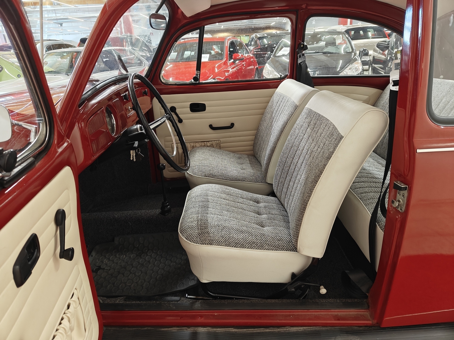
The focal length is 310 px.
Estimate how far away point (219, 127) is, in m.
2.065
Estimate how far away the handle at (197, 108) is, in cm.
204.7
